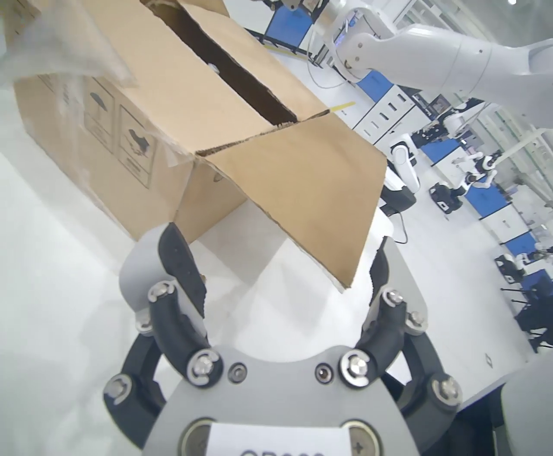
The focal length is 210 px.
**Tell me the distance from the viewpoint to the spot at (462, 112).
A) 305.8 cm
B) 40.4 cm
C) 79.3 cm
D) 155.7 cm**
D

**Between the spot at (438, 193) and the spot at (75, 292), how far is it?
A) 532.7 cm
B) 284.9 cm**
A

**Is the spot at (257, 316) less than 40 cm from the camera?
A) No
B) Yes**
B

